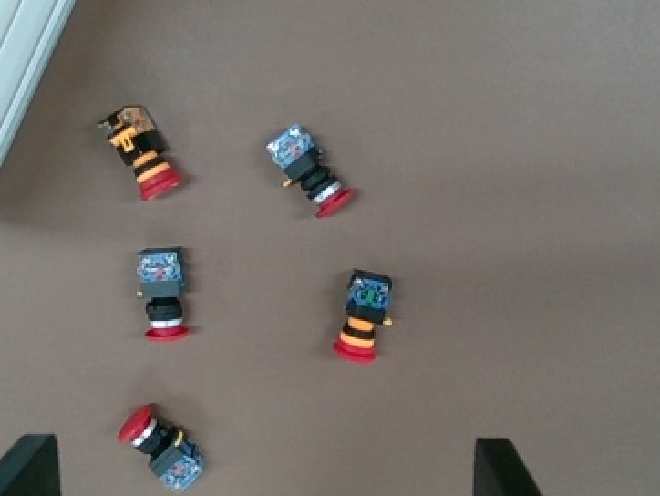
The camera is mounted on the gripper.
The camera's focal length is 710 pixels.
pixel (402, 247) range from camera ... 63.2 cm.
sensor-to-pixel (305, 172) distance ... 59.0 cm.
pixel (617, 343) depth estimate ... 65.9 cm.
